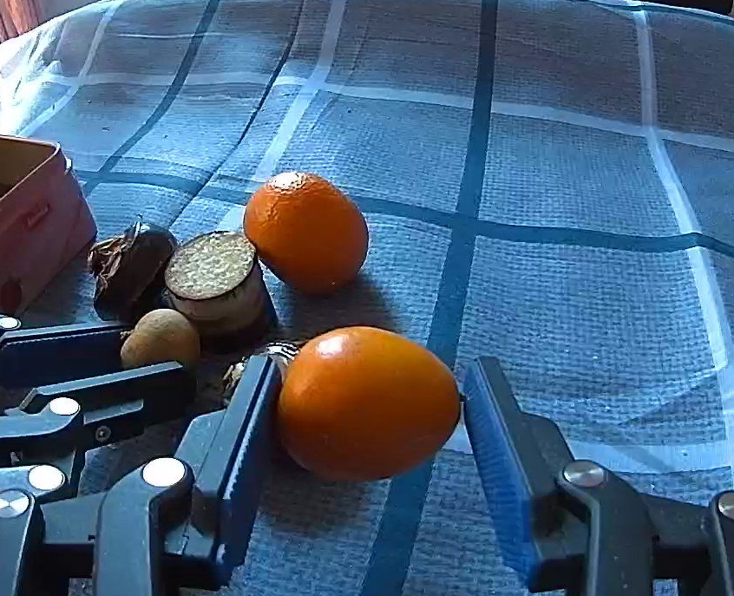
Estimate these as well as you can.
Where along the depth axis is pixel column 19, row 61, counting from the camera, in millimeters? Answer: 406 mm
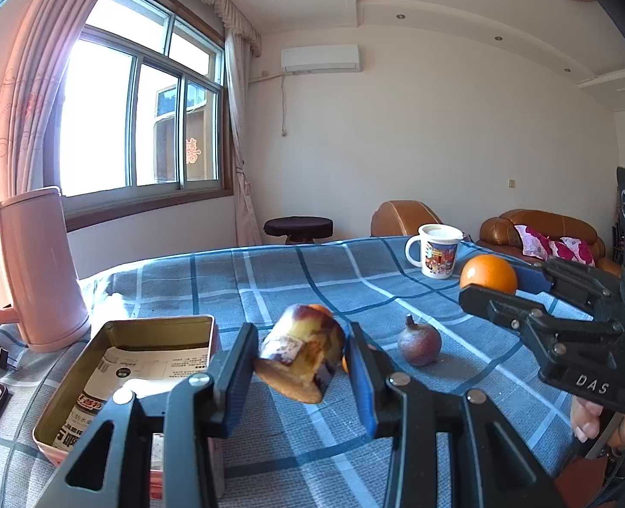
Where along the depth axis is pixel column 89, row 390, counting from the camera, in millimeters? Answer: 167 mm
